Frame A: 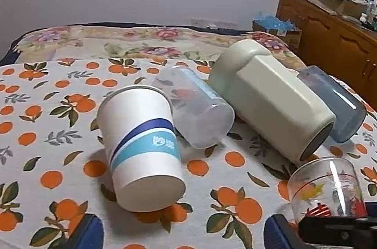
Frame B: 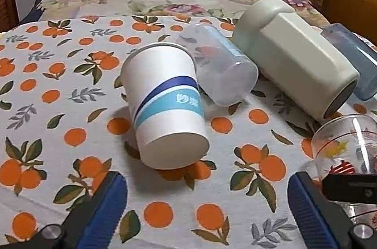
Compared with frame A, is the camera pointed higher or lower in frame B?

lower

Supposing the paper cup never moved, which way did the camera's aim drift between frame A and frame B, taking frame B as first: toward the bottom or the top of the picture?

the top

